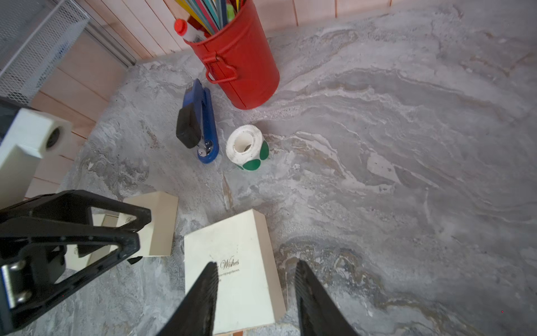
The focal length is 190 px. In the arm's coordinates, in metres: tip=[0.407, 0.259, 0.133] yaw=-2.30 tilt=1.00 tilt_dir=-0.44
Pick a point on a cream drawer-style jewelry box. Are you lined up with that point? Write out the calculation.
Cream drawer-style jewelry box: at (232, 243)
Going straight down, the gripper lands at: (306, 271)
Offset right in the image ≈ -0.067 m
Offset up in the image ≈ 0.024 m
Image right, in the arm's axes = (cos(yaw), sin(yaw)) = (cos(-2.30), sin(-2.30)) = (-0.666, -0.746)
Image up, in the arm's axes = (-sin(yaw), cos(yaw)) = (0.746, -0.666)
Move = offset right × image right + offset up × image up = -0.067 × (-0.666, -0.746) + 0.024 × (0.746, -0.666) = (0.063, 0.034) m
Goal = tip + move = (0.407, 0.259) + (0.063, 0.034) = (0.470, 0.293) m
Distance to move = √(0.063² + 0.034²) = 0.072 m
Lined up (within 0.02 m)? 0.072 ≥ 0.02, so no
